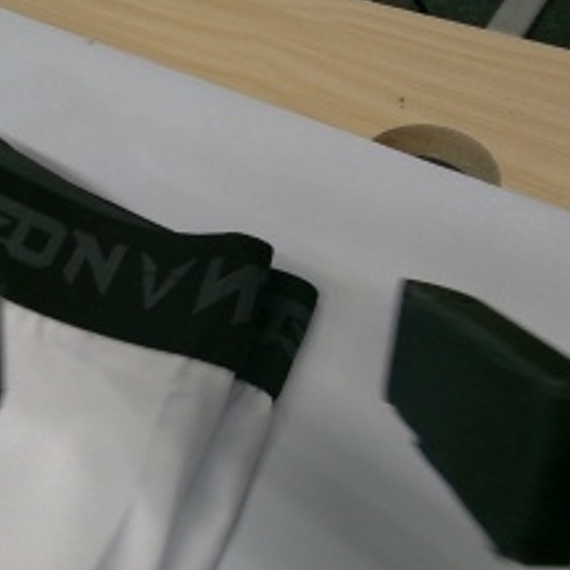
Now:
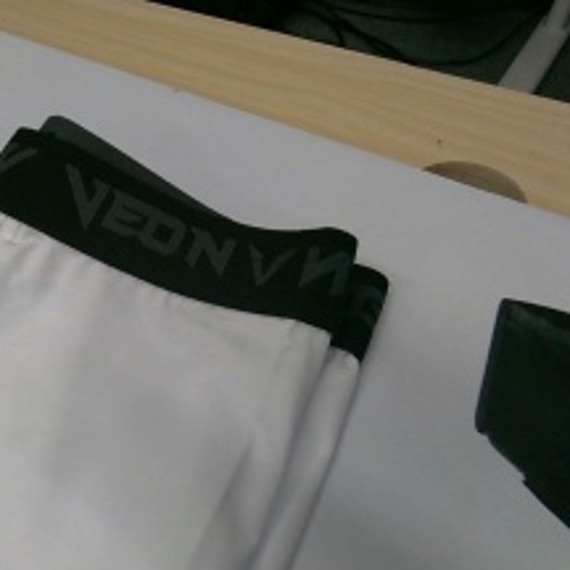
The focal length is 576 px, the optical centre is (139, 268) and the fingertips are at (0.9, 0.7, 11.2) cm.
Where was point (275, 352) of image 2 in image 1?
[161, 399]
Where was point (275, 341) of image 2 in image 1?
[162, 385]
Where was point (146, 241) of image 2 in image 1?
[14, 251]
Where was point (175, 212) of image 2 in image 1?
[53, 211]
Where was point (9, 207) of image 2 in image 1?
out of view
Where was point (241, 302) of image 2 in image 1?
[125, 331]
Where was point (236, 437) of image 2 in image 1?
[110, 508]
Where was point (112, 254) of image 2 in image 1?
out of view
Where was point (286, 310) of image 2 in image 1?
[177, 343]
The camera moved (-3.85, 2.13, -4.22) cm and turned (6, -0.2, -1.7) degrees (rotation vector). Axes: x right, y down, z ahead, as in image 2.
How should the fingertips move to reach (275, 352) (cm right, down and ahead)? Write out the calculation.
In image 1: (161, 399)
Lens distortion: small
Corrected for the turn = (161, 399) rotated by (-6, 0.2, 1.7) degrees = (159, 465)
Shift in x = 159 - 275 = -116 px
Pixels from centre = 159 - 139 = 20 px
Depth = (focal length × move right - pixels from centre × move ahead) / shift = (576 × (-3.85) - 20 × (-4.22)) / (-116) = (-2217.6 - (-84.4)) / (-116) = -2133.2 / (-116) = 18.4 cm
Right of the camera = (x - centre x) × depth / focal length = (275 - 139) × 18.4 / 576 = 4.3 cm
Down from the camera = (y - centre y) × depth / focal length = (352 - 268) × 18.4 / 576 = 2.7 cm
From the fingertips = (right, down, depth) - fingertips = (4.3, 2.7, 18.4) - (0.9, 0.7, 11.2) = (3.4, 2.0, 7.2) cm
Between the fingers? no
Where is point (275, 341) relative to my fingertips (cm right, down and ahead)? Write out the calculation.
In image 1: (162, 385)
Lens distortion: small
Corrected for the turn = (162, 385) rotated by (-6, 0.2, 1.7) degrees = (160, 450)
Shift in x = 160 - 275 = -115 px
Pixels from centre = 160 - 139 = 21 px
Depth = (focal length × move right - pixels from centre × move ahead) / shift = (576 × (-3.85) - 21 × (-4.22)) / (-115) = (-2217.6 - (-88.62)) / (-115) = -2128.98 / (-115) = 18.5 cm
Right of the camera = (x - centre x) × depth / focal length = (275 - 139) × 18.5 / 576 = 4.4 cm
Down from the camera = (y - centre y) × depth / focal length = (341 - 268) × 18.5 / 576 = 2.3 cm
From the fingertips = (right, down, depth) - fingertips = (4.4, 2.3, 18.5) - (0.9, 0.7, 11.2) = (3.5, 1.6, 7.3) cm
Between the fingers? no
